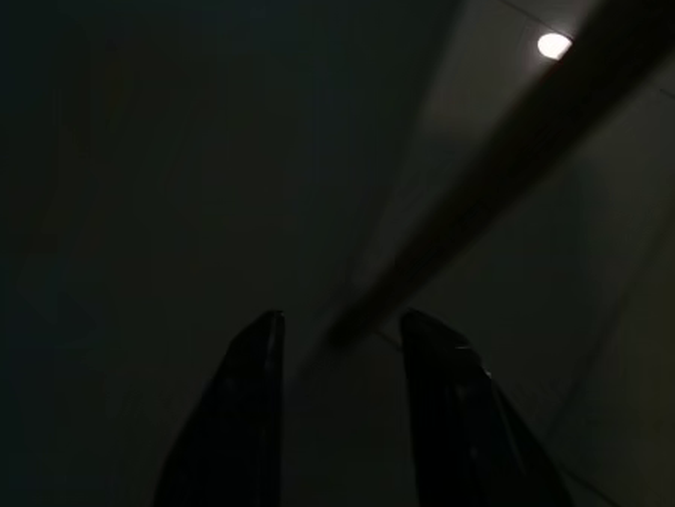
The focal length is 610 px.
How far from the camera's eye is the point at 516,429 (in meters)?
0.08

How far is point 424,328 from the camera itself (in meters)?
0.10

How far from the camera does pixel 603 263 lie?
84.6cm

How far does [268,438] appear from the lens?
7.9 centimetres

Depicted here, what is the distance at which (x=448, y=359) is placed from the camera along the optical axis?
9.0cm
